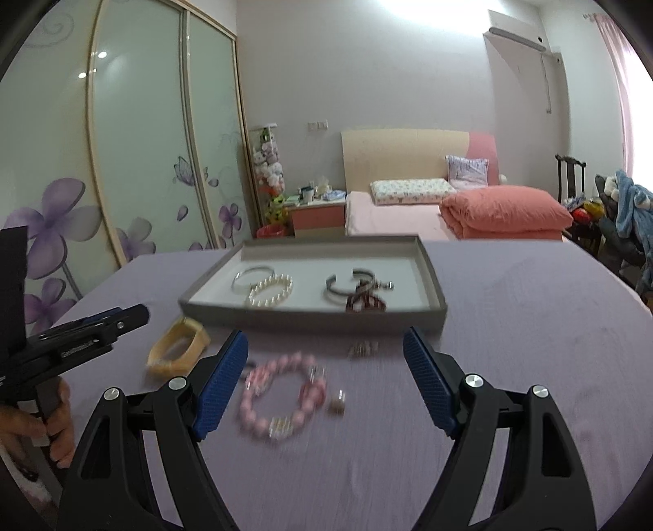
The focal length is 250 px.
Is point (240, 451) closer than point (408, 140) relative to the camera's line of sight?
Yes

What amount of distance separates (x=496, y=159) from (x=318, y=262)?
2301 millimetres

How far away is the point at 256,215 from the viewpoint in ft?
7.60

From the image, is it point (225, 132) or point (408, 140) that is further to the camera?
point (408, 140)

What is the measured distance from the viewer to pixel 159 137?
102.7 cm

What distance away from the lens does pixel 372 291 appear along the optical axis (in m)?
0.32

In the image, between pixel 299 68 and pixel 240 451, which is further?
pixel 299 68

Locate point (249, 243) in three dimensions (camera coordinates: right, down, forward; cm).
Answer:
(-14.4, -4.2, 46.0)

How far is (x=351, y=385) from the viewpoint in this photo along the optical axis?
0.20 meters

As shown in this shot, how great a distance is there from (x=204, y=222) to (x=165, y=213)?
37.3cm

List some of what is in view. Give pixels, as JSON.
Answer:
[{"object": "pink bead bracelet", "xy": [281, 394]}]

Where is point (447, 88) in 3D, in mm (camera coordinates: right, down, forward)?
(1079, -1576, 1638)

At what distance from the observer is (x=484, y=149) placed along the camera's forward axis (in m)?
1.78

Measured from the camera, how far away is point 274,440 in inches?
6.12

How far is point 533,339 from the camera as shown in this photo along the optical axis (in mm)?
197

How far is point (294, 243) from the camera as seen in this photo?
445 mm

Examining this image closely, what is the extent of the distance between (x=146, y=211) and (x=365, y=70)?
6.551ft

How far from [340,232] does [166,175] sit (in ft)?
4.47
